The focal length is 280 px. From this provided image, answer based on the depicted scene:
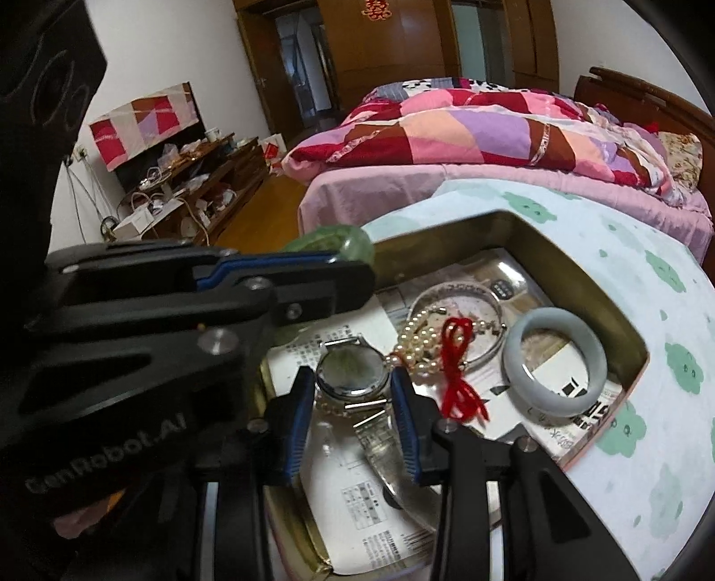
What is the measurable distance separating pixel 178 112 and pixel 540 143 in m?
2.054

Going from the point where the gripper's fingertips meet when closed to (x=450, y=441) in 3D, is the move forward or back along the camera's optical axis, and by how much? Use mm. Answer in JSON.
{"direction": "back", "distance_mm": 64}

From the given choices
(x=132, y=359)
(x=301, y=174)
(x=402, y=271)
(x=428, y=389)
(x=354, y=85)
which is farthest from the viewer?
(x=354, y=85)

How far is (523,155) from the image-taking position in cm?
58.9

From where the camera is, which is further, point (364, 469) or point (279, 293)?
point (364, 469)

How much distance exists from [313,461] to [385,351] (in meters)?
0.073

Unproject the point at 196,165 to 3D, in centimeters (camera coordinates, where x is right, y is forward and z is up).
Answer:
(-98.5, 140.3, 90.4)

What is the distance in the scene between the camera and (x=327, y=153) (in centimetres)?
72.3

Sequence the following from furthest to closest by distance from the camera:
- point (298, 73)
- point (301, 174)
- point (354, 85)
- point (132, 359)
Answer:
point (298, 73)
point (354, 85)
point (301, 174)
point (132, 359)

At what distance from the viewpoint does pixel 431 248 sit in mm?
172

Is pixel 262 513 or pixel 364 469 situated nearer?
pixel 262 513

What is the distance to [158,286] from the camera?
0.248 ft

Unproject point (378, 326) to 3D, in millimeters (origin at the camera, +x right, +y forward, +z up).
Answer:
(18, 168, -13)

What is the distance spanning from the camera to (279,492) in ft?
0.346

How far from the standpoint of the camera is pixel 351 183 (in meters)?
0.707

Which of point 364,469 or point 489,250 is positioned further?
point 489,250

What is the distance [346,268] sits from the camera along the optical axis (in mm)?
89

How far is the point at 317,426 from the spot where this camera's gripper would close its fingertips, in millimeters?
31

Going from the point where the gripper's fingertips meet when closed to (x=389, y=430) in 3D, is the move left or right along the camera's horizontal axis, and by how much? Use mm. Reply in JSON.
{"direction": "right", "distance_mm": 18}

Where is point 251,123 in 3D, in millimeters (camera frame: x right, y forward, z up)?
(-1026, 2290, 1910)

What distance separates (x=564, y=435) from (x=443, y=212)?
0.214 metres

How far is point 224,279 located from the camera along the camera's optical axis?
0.237 ft

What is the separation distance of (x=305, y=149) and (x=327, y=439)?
83.0cm

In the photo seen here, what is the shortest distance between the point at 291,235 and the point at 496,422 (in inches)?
56.28

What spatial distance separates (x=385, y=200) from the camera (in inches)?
28.34

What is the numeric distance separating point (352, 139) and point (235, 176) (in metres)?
1.345

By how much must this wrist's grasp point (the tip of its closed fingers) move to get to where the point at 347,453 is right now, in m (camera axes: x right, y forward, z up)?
(-0.002, -0.009, -0.036)
